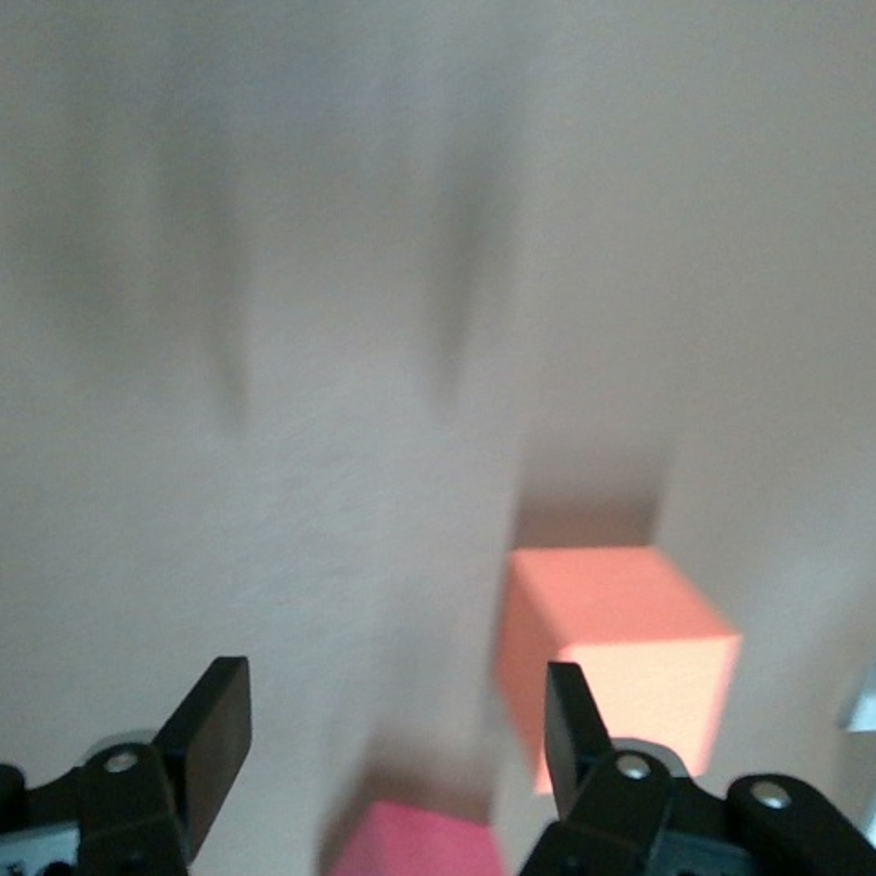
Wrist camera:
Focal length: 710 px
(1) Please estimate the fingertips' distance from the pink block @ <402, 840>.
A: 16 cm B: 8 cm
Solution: A
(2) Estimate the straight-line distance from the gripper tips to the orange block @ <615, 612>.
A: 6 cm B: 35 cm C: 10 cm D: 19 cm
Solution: C
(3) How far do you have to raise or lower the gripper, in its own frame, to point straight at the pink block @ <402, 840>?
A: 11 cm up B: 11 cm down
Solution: B
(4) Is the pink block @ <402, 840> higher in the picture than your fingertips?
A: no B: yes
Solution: A
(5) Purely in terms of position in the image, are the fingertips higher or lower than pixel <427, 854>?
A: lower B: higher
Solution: B
